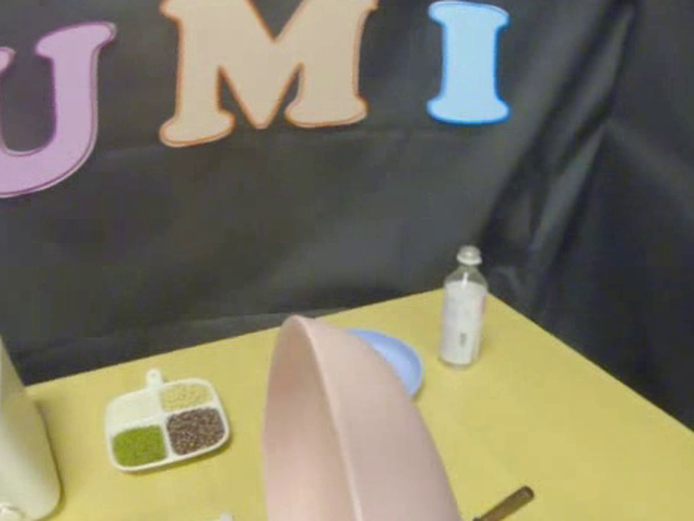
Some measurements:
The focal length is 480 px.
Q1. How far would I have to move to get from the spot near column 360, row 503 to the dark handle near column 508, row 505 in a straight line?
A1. approx. 24.8 cm

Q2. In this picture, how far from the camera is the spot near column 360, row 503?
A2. approx. 7.9 cm

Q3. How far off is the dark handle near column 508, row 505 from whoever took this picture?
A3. approx. 26.4 cm

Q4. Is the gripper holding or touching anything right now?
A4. Possibly a pink bowl-like object

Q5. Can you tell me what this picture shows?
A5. A yellow tabletop holds a divided dish of grains, a clear bottle, a blue plate and a large pink bowl-like object, with colourful letters on a black backdrop behind.

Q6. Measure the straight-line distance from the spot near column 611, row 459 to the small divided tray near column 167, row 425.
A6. approx. 55.5 cm

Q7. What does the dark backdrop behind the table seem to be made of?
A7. Black fabric or plastic sheeting

